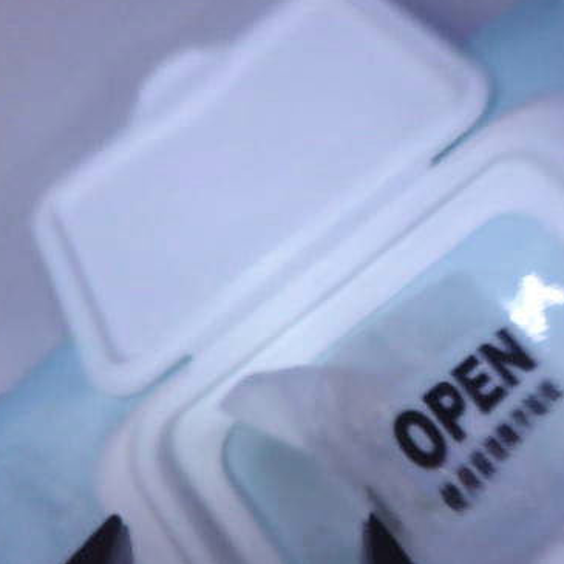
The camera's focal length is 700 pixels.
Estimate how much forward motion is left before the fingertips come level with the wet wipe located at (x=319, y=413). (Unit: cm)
About 3.5 cm
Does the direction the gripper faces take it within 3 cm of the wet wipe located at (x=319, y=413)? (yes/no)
Yes
